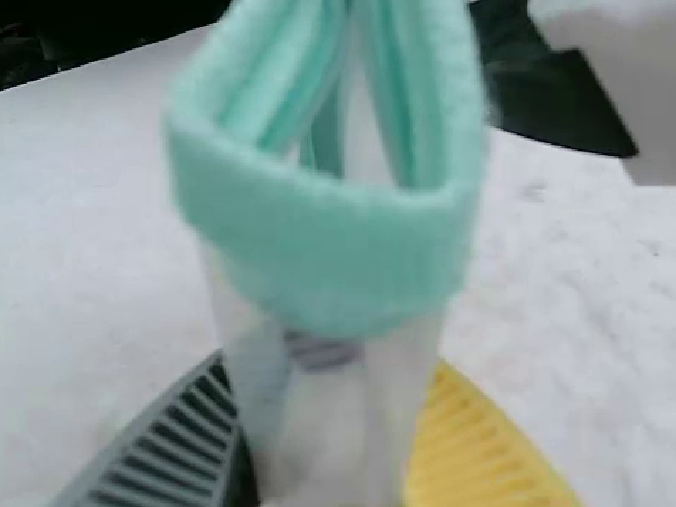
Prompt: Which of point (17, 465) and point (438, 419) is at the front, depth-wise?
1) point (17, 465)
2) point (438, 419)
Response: 2

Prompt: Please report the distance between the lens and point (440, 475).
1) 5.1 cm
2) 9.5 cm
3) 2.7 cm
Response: 2

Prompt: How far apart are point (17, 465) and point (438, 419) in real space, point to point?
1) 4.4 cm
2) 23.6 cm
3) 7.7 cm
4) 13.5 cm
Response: 2

